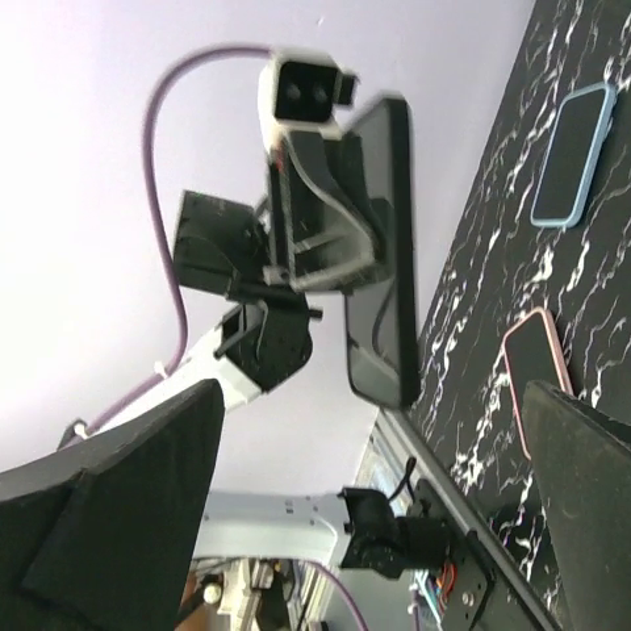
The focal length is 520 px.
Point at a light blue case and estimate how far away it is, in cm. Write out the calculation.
Position in the image: (605, 117)
Edge pixels: (550, 226), (594, 84)
Size in pixels = √((594 - 550)² + (226 - 84)²) = 149 px
True size ≈ 15.6 cm
Depth = focal length · true size / size in pixels = 520 · 15.6 / 149 = 54.4 cm
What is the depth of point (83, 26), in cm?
61.7
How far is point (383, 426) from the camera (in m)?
0.884
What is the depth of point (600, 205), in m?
0.521
